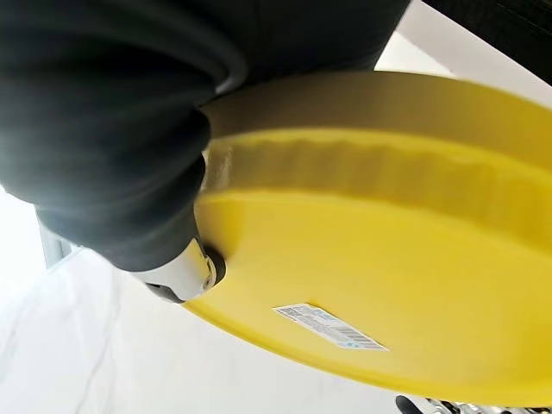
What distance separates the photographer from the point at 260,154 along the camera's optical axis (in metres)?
0.069

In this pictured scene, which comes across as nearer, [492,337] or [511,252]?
[511,252]

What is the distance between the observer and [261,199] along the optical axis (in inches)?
2.75

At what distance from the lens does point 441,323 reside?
4.87 inches

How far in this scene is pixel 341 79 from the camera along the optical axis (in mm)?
69

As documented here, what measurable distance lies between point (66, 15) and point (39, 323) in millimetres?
937

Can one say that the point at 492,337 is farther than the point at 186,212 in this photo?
Yes

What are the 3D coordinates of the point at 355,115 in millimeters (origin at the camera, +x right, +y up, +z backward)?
(21, 25, -62)

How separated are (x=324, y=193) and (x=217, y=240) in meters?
0.068

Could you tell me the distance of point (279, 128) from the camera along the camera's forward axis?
65mm

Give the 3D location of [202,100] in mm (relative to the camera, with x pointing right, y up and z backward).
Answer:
(-13, 26, -58)

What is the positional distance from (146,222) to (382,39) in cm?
7.5

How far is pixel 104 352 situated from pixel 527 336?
0.774 metres

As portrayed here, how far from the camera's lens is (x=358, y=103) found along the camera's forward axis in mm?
64

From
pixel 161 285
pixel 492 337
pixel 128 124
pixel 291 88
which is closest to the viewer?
pixel 128 124

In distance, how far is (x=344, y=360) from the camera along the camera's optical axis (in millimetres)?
204

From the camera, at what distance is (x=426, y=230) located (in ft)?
0.253
